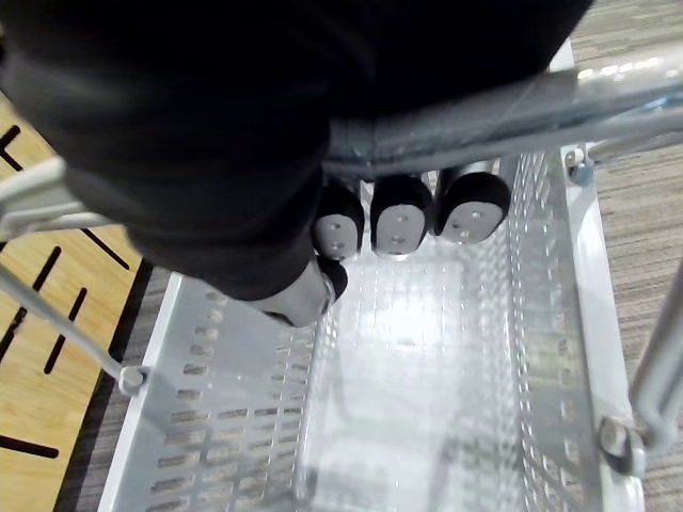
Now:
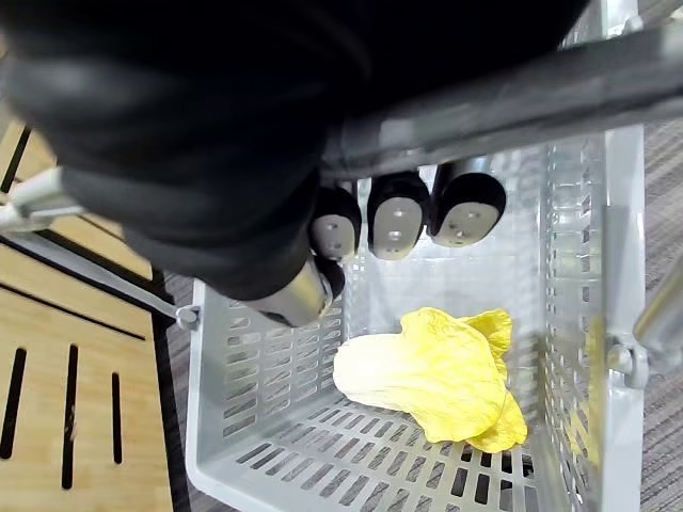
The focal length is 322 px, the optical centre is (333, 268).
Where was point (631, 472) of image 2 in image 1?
out of view
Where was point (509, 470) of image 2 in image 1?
out of view
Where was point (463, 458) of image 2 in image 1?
out of view
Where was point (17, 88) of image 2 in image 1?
on the gripper
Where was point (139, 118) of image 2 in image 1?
on the gripper
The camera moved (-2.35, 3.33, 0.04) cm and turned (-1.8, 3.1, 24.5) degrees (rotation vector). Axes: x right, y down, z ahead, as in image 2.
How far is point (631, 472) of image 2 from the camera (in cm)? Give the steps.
In image 1: out of view, so can't triangulate
Depth by eye ≈ 12.4 cm
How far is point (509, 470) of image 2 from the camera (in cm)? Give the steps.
In image 1: out of view, so can't triangulate
Depth by eye ≈ 24.3 cm
